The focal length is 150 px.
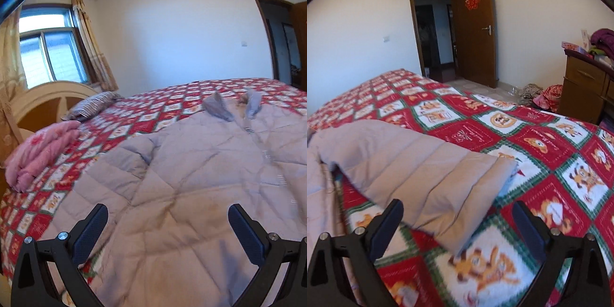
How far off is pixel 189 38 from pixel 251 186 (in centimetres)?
221.0

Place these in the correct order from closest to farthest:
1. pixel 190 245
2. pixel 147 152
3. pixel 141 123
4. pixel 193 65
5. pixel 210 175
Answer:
pixel 190 245 → pixel 210 175 → pixel 147 152 → pixel 141 123 → pixel 193 65

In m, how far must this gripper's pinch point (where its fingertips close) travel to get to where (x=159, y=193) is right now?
0.066

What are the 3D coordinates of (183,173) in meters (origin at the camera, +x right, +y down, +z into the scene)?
(0.042, 0.028, 0.203)

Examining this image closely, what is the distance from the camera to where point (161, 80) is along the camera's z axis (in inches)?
78.92

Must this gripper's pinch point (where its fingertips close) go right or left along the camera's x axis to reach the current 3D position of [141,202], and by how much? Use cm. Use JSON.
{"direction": "left", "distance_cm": 2.9}

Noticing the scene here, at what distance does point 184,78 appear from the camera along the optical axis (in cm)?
191.3

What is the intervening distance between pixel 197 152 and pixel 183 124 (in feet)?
0.574

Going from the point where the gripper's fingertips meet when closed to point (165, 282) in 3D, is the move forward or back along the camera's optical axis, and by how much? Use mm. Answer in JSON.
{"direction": "back", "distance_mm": 32}

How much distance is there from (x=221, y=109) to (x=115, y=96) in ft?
4.309

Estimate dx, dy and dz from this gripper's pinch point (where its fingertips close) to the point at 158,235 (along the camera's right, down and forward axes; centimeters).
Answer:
(-0.8, 4.6, 1.3)

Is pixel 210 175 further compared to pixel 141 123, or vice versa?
pixel 141 123

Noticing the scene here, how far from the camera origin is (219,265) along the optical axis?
0.091 meters

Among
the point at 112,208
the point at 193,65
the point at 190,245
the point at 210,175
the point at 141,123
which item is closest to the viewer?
the point at 190,245

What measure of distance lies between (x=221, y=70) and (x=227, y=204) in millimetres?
2194

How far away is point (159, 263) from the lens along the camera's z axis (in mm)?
113

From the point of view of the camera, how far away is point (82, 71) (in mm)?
1575

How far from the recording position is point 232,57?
1538 millimetres

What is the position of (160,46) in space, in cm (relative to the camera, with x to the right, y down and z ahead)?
(5.7, -156.3, 169.4)

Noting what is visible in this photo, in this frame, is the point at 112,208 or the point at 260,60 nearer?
the point at 112,208

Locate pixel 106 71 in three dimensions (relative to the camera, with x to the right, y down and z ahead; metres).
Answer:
(-0.658, -1.121, 1.686)

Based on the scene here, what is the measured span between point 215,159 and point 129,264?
18.5 centimetres

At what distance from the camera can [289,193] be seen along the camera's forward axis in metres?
0.124

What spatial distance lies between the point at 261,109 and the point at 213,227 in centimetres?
40.2

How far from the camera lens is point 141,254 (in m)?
0.128

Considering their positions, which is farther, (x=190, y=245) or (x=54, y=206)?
(x=54, y=206)

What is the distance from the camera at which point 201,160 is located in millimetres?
213
